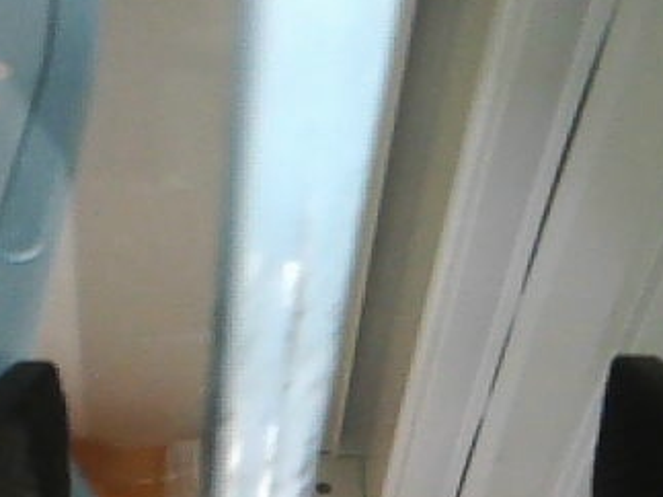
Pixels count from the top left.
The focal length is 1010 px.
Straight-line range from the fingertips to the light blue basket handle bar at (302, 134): 50 millimeters.
